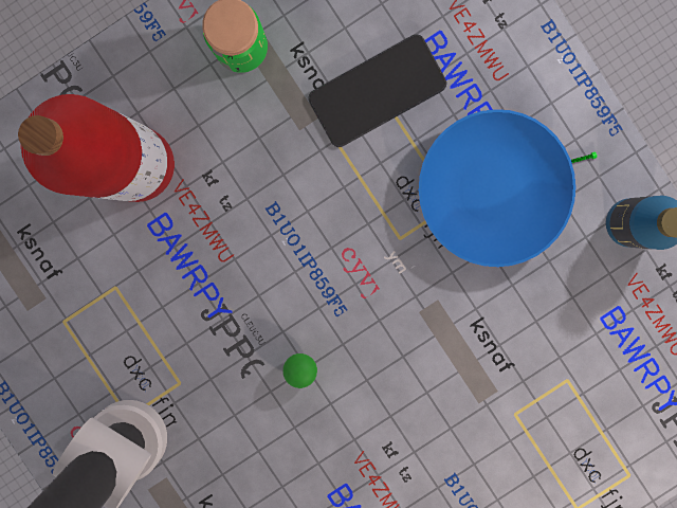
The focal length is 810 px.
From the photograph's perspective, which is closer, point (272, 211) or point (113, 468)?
point (113, 468)

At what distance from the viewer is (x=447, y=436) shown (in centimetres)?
95.6

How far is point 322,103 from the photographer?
934 mm

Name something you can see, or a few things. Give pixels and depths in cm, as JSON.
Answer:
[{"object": "bowl", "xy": [497, 187], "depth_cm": 94.1}, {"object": "phone", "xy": [378, 90], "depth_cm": 93.3}, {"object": "bottle", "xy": [643, 222], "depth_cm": 84.5}]

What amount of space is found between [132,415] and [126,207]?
238 millimetres

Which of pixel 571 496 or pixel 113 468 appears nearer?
pixel 113 468

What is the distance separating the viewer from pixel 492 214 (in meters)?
0.94

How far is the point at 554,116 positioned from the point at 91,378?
0.62m

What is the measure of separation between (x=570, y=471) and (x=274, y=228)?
451 millimetres

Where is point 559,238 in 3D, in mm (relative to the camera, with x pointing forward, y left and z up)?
(947, -257, 18)

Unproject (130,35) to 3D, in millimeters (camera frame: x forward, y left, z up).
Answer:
(939, 240, 253)

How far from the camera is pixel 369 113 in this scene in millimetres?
934

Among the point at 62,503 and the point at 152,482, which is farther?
the point at 152,482

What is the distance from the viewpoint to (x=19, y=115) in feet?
3.09

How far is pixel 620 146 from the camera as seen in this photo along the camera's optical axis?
0.94 meters

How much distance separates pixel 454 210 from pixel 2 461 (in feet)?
3.70

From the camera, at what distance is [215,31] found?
837mm

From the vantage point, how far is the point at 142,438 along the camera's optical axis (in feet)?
3.00
